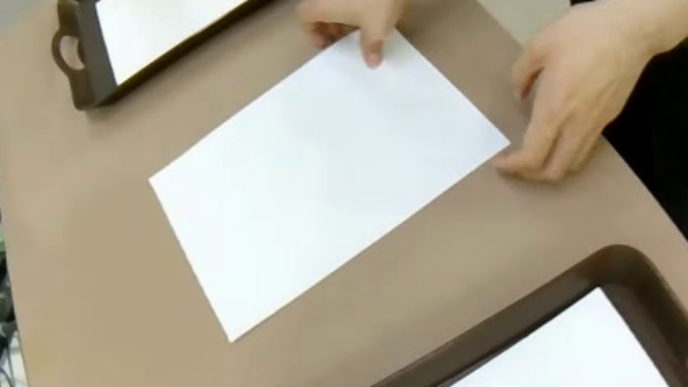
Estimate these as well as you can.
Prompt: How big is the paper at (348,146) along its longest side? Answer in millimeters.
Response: about 294 mm

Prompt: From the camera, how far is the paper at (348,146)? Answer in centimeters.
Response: about 53.6 cm

